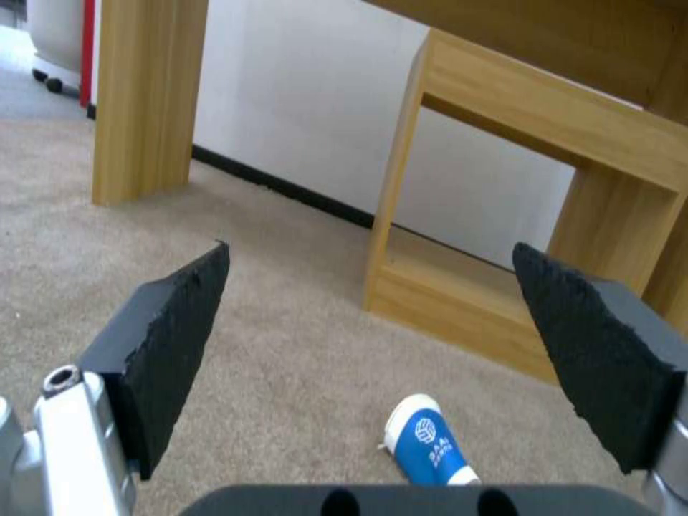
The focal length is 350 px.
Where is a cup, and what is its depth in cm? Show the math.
Location: (426, 440)
Edge pixels: (397, 465), (453, 434)
Apparent size = √((453 − 397)² + (465 − 434)²) = 64 px
Actual size ≈ 8.6 cm
Depth = focal length × actual size / apparent size = 350 × 8.6 / 64 = 47.0 cm
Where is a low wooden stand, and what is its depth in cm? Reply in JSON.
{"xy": [516, 214], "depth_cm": 140.4}
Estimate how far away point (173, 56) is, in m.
1.01
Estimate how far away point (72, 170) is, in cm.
100.2
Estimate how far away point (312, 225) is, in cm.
128.3
